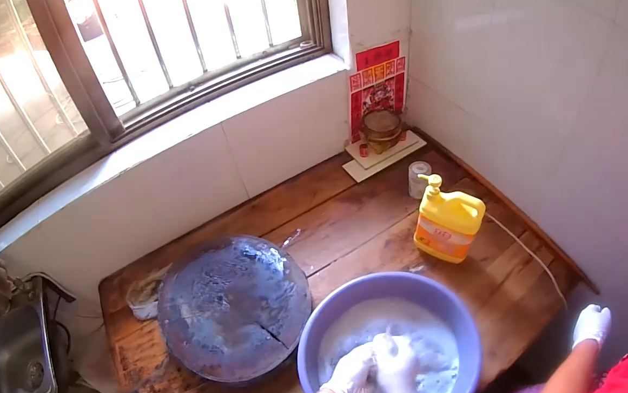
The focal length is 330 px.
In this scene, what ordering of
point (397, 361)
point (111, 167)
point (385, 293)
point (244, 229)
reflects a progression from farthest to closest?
point (244, 229), point (111, 167), point (385, 293), point (397, 361)

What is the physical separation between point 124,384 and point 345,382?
2.158 feet

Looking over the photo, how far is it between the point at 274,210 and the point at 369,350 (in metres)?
0.567

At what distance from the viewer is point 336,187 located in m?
1.035

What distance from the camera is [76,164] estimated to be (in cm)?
75.0

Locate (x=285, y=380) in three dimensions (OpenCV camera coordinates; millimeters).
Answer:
(-66, 406, 656)

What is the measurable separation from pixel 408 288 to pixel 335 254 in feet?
0.868

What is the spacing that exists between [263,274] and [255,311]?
0.096m

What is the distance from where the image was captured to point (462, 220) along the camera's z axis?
2.204 ft

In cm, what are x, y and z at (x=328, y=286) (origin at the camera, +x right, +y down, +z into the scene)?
(3.6, 23.0, 83.4)

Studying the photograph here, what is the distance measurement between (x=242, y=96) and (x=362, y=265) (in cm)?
55.3

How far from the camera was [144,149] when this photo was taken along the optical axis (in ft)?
2.575

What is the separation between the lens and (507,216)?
855mm

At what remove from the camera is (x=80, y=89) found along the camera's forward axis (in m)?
0.643

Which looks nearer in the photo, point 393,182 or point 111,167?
point 111,167

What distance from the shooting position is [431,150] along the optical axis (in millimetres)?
1091

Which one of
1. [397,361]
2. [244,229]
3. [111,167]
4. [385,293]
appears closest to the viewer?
[397,361]

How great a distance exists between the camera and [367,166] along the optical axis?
1071 millimetres

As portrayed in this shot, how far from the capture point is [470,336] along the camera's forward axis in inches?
22.12

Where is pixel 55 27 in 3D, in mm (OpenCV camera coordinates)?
(-591, -380, 508)

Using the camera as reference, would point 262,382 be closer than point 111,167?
Yes

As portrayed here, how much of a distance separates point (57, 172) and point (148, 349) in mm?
545
